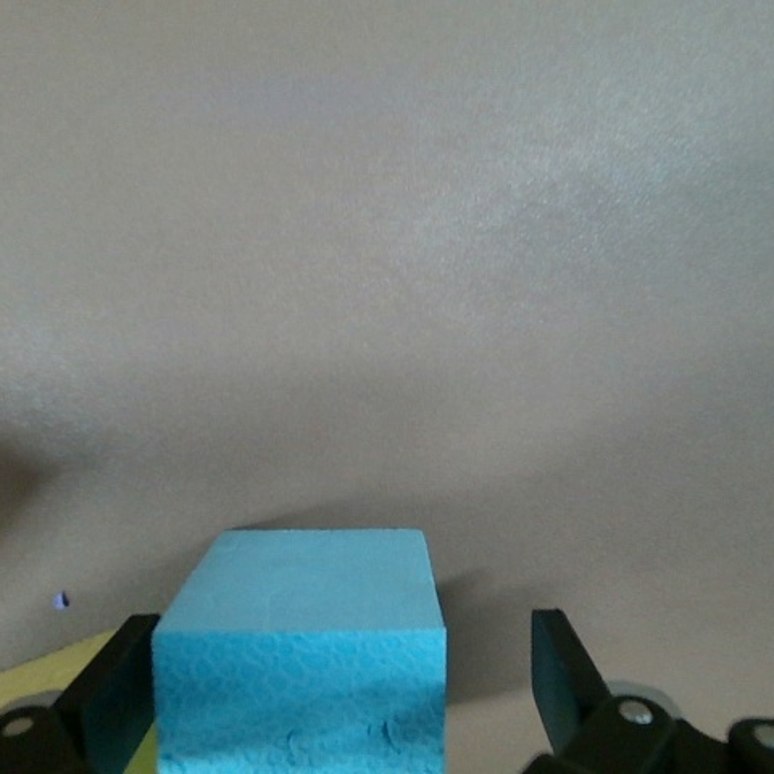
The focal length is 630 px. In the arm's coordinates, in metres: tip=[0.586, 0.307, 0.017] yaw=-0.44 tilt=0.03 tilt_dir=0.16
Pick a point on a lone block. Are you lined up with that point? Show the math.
Lone block: pixel (302, 645)
Going straight down, the gripper lands at: (349, 616)
Gap right in the picture ≈ -0.007 m
Gap up in the picture ≈ 0.013 m, after correcting for the viewing angle (in raw pixels, the point is below the landing spot)
Picture right, in the arm's axes = (cos(yaw), sin(yaw)) = (cos(-0.44), sin(-0.44)) = (0.905, -0.426)
Picture up, in the arm's axes = (-sin(yaw), cos(yaw)) = (0.426, 0.905)
Move = gap right · picture right + gap up · picture up = -0.007 · (0.905, -0.426) + 0.013 · (0.426, 0.905) = (-0.001, 0.015) m
New position = tip + move = (0.586, 0.307) + (-0.001, 0.015) = (0.585, 0.322) m
Length of the move = √((-0.001)² + 0.015²) = 0.015 m
Lined up (within 0.02 m)? 0.015 < 0.02, so yes
